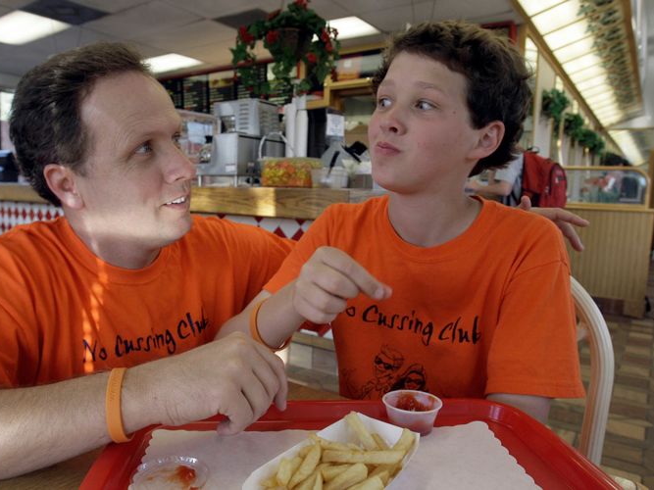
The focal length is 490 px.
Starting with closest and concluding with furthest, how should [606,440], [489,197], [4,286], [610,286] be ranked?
[4,286]
[606,440]
[489,197]
[610,286]

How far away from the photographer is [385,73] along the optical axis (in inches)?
51.9

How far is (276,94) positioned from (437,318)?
770cm

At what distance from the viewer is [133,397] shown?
781mm

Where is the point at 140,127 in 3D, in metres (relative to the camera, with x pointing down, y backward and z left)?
(-0.27, -1.12, 0.43)

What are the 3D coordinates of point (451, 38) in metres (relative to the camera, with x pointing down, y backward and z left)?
(-0.49, -1.20, -0.30)

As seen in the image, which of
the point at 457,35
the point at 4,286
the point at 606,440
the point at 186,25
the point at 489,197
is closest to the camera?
the point at 4,286

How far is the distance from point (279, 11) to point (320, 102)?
4.96 meters

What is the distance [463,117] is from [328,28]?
2.29 metres

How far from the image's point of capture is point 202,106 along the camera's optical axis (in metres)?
9.76

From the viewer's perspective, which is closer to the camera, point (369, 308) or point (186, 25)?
point (369, 308)

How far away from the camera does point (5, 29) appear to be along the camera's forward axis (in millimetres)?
7041

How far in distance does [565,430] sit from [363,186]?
1683mm

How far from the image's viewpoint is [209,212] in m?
3.04

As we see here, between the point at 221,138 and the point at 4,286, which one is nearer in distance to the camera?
the point at 4,286

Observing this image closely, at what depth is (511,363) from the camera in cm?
102

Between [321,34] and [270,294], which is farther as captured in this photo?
[321,34]

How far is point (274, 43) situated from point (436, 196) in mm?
2307

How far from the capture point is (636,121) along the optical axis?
60.1ft

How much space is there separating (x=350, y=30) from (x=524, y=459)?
6925 millimetres

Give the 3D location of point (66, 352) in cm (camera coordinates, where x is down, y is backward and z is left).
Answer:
(25, -111, 60)

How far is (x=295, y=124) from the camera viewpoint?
11.0 ft

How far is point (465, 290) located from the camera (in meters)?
1.16
